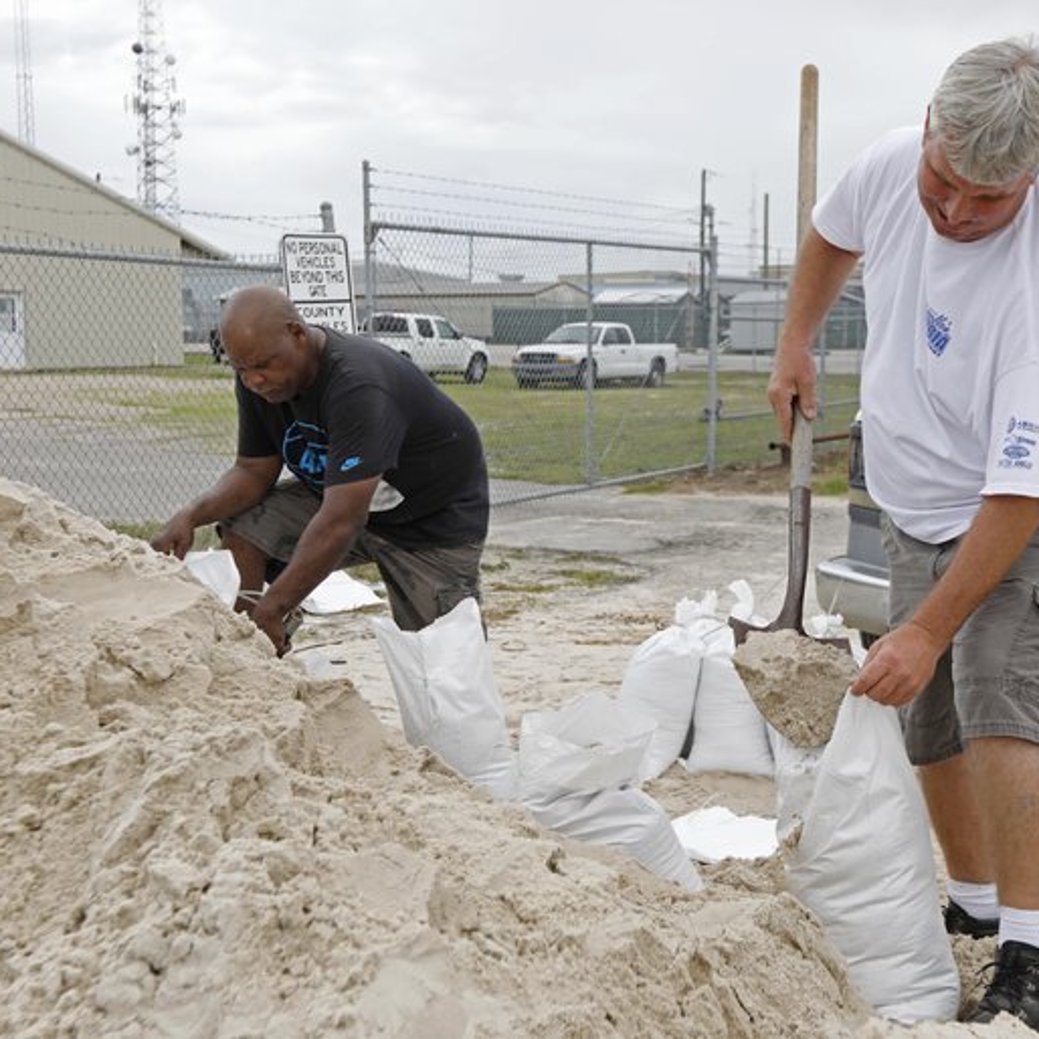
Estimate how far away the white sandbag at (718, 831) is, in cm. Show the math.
Edge pixels: (673, 831), (776, 823)
Real size ≈ 29.5 cm
Size in pixels = √((776 − 673)² + (831 − 823)²) = 103 px
Focal length ≈ 1390 px
Depth = focal length × real size / size in pixels = 1390 × 29.5 / 103 = 398.1 cm
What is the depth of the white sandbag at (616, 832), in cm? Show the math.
Edge pixels: (526, 804), (703, 879)
Real size ≈ 41.5 cm
Size in pixels = √((703 − 526)² + (879 − 804)²) = 192 px
Depth = focal length × real size / size in pixels = 1390 × 41.5 / 192 = 300.4 cm
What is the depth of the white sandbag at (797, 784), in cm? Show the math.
Edge pixels: (772, 727), (782, 845)
Real size ≈ 27.8 cm
Size in pixels = √((782 − 772)² + (845 − 727)²) = 118 px
Depth = focal length × real size / size in pixels = 1390 × 27.8 / 118 = 327.5 cm
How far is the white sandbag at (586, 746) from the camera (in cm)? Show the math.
Edge pixels: (517, 748), (649, 748)
Real size ≈ 28.8 cm
Size in pixels = 649 − 517 = 132 px
Depth = focal length × real size / size in pixels = 1390 × 28.8 / 132 = 303.3 cm
